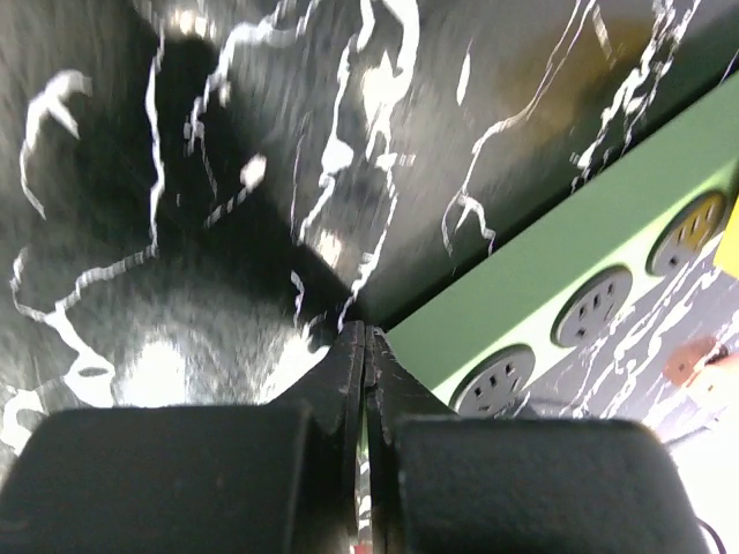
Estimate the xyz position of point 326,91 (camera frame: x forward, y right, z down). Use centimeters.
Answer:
(10.2, -1.0, -4.3)

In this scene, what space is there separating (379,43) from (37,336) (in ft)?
0.336

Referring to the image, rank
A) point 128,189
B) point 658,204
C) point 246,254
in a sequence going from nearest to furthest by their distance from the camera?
point 128,189, point 246,254, point 658,204

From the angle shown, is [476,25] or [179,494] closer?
[179,494]

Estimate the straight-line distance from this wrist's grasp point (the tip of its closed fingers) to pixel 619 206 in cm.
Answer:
9.7

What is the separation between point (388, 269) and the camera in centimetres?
14.3

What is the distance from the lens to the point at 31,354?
4.05 inches

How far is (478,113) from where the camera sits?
12.5cm

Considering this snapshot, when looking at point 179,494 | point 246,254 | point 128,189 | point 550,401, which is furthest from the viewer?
point 550,401

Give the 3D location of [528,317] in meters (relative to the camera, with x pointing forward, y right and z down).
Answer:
(0.140, 0.049, 0.011)

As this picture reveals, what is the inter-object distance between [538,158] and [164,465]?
0.145m

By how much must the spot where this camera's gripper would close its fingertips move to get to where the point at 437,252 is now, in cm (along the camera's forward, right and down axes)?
(0.0, 2.4, -2.9)

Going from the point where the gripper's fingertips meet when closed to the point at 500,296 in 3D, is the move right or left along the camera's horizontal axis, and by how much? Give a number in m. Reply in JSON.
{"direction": "right", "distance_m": 0.044}

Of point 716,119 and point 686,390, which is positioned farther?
point 686,390

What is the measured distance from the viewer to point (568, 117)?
0.143 m

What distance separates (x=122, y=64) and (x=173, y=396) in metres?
0.089

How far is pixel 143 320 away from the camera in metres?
0.112

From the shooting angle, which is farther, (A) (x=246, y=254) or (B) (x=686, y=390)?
(B) (x=686, y=390)

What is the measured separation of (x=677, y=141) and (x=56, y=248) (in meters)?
0.191

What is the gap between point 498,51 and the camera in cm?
11.7

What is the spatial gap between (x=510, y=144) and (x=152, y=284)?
0.109m

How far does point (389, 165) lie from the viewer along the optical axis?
0.121m

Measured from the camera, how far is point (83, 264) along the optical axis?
0.319 ft

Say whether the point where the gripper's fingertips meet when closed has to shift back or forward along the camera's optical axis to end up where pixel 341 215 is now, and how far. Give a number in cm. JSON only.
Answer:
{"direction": "back", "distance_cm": 2.7}

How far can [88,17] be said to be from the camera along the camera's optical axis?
7.5cm

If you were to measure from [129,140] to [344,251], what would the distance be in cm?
6.1

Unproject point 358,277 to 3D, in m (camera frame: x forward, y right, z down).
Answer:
(0.139, -0.004, -0.001)
